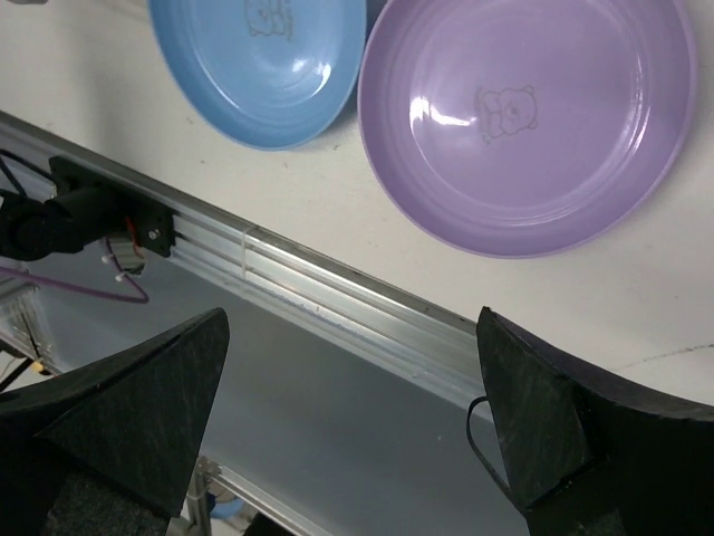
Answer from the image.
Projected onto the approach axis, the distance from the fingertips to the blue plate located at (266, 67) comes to 27 cm.
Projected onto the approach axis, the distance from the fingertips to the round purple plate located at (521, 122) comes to 18 cm.
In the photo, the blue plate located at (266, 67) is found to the left of the gripper.
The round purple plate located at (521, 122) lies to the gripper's right.
